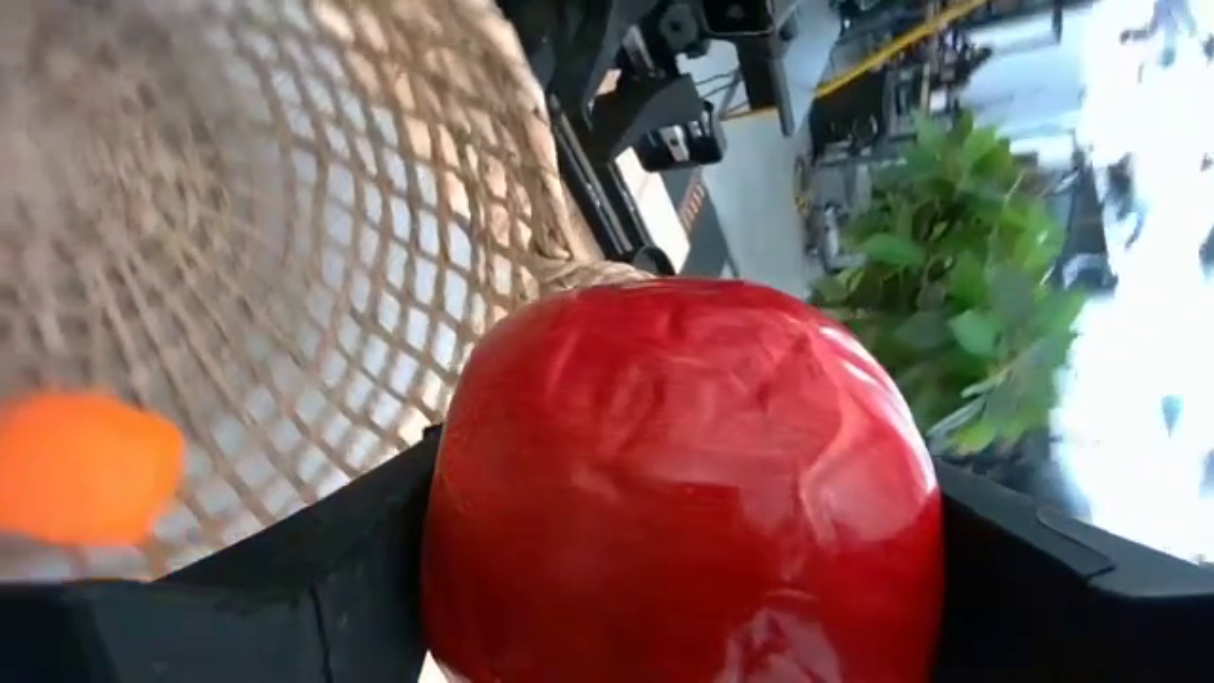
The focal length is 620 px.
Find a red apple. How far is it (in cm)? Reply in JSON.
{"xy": [685, 520], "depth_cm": 7.0}
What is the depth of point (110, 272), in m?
0.30
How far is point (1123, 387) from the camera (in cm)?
340.2
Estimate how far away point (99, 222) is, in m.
0.29
